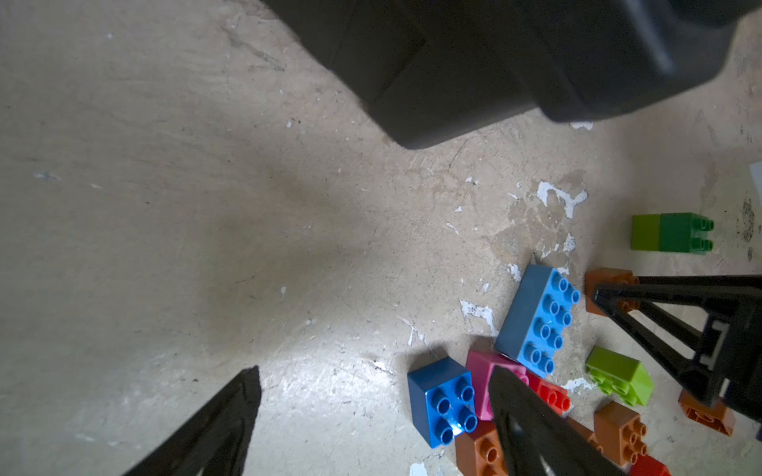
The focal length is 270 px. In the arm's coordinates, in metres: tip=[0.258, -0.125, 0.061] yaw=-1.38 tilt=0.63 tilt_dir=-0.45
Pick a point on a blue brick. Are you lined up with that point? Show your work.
Blue brick: pixel (440, 385)
Going straight down, the gripper lands at: (340, 336)
Gap right in the picture ≈ 0.051 m
Gap up in the picture ≈ -0.027 m
Picture right, in the arm's axes = (cos(yaw), sin(yaw)) = (cos(-1.38), sin(-1.38)) = (0.190, -0.982)
Picture up, in the arm's axes = (-sin(yaw), cos(yaw)) = (0.982, 0.190)
Move = gap right × picture right + gap up × picture up = 0.051 × (0.190, -0.982) + (-0.027) × (0.982, 0.190) = (-0.017, -0.055) m
Goal = tip + move = (0.258, -0.125) + (-0.017, -0.055) = (0.241, -0.180) m
Length of the move = √((-0.017)² + (-0.055)²) = 0.058 m
Lined up (within 0.02 m)? 0.058 ≥ 0.02, so no
